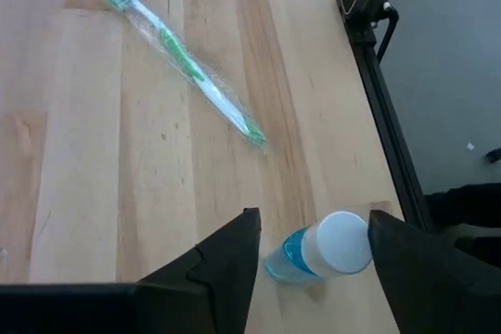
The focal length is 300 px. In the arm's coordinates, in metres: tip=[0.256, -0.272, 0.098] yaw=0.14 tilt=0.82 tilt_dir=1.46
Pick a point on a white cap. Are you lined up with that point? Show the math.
White cap: at (337, 251)
Where the gripper would land if it went straight down: (314, 222)
Offset right in the image ~ 0.007 m
Offset up in the image ~ -0.011 m
Image right, in the arm's axes = (cos(yaw), sin(yaw)) = (cos(0.14), sin(0.14)) = (0.990, 0.140)
Image up, in the arm's axes = (-sin(yaw), cos(yaw)) = (-0.140, 0.990)
Move = offset right * image right + offset up * image up = 0.007 * (0.990, 0.140) + (-0.011) * (-0.140, 0.990) = (0.008, -0.010) m
Target = tip + move = (0.256, -0.272) + (0.008, -0.010) = (0.264, -0.282) m
Distance to move = sqrt(0.008**2 + (-0.010)**2) = 0.013 m
Lined up (within 0.02 m)? 0.013 < 0.02, so yes
